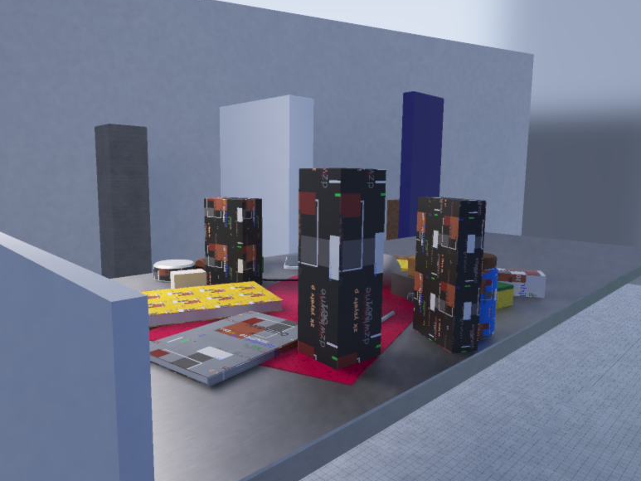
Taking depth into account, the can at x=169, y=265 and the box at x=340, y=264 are 0.55 m apart.
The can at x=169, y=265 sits 0.94 m from the camera.
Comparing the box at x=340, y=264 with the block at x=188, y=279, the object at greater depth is the block.
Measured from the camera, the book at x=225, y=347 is 0.56 m away.
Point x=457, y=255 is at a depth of 0.57 m.
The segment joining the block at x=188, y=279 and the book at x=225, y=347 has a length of 0.32 m.
